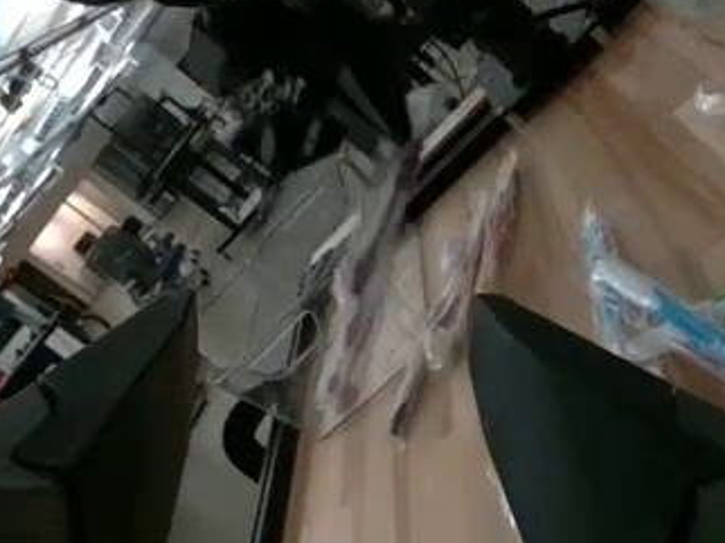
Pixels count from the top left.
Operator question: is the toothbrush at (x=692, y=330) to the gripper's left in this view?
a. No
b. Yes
a.
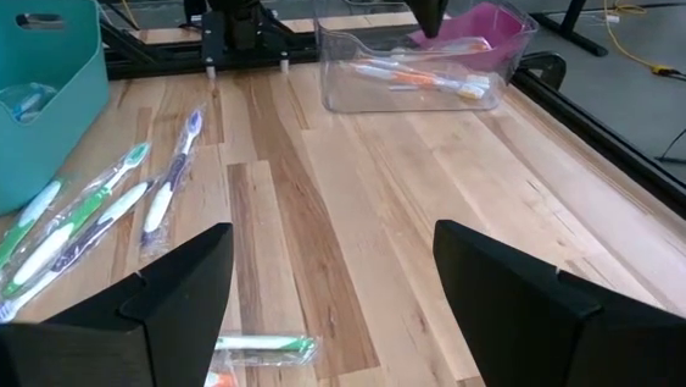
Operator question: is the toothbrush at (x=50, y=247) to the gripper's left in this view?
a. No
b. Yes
b.
